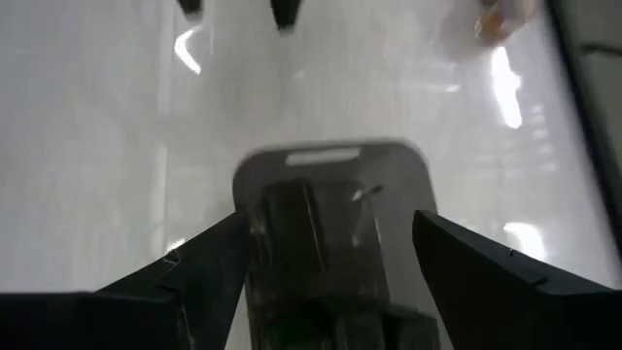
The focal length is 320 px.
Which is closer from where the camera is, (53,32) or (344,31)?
(53,32)

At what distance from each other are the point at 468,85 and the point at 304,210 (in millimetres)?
293

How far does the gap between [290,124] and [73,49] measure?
195 mm

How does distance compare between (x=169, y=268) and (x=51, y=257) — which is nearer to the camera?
(x=169, y=268)

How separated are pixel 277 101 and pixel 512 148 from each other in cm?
27.7

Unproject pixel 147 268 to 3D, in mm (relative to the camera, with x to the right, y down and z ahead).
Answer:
(-34, 20, 65)

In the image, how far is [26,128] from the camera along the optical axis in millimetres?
242

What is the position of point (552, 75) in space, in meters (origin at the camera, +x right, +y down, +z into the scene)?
(0.323, -0.132, 0.416)

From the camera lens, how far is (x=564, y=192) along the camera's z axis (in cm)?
37.0

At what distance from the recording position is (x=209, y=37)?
0.301 m

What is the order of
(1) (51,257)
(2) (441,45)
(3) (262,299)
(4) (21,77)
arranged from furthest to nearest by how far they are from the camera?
(2) (441,45), (4) (21,77), (1) (51,257), (3) (262,299)

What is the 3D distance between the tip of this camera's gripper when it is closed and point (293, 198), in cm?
8.5

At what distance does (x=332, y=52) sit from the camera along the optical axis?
333 mm

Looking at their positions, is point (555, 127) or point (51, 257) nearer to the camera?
point (51, 257)

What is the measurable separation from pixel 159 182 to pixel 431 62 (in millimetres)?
317

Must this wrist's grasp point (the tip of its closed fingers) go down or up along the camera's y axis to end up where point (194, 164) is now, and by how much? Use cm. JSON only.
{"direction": "up", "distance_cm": 2.7}

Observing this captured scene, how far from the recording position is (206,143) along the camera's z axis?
0.902 ft

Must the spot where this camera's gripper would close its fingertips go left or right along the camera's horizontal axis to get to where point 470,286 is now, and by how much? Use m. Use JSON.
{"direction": "right", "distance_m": 0.029}

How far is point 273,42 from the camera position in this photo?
317 millimetres

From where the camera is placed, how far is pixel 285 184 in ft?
0.640

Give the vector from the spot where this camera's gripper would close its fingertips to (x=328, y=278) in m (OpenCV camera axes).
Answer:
(0.000, 0.043, 0.079)

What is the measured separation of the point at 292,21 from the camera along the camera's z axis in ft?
0.574

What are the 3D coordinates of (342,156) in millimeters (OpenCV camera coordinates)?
(23, -13, 217)

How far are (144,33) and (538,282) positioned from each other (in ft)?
1.091

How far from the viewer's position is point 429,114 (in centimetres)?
34.6

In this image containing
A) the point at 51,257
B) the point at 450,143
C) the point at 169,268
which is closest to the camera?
the point at 169,268

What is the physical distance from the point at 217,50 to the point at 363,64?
15.2 centimetres
